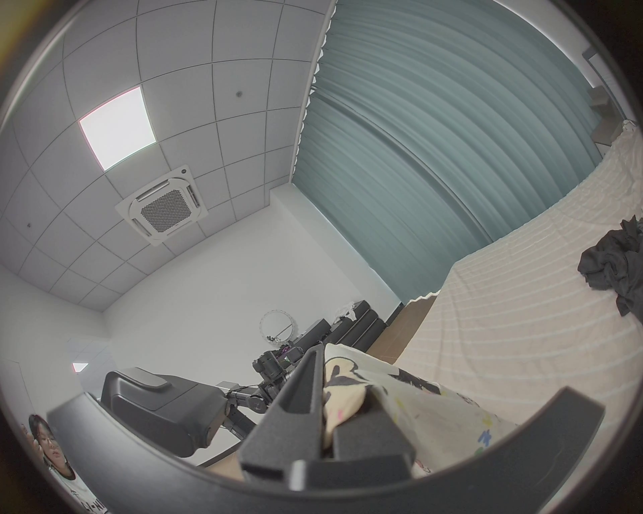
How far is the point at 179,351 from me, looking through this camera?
approximately 187.0 cm
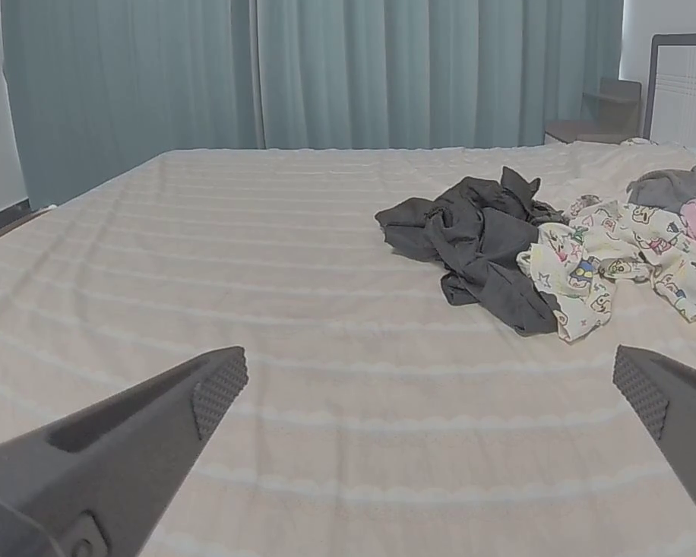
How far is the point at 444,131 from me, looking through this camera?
approximately 162.7 cm
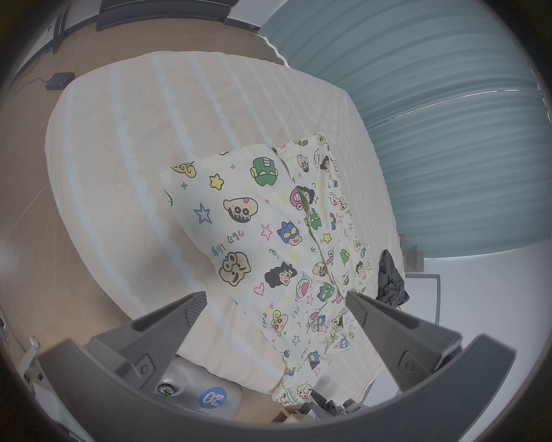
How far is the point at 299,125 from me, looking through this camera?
approximately 35.0 cm
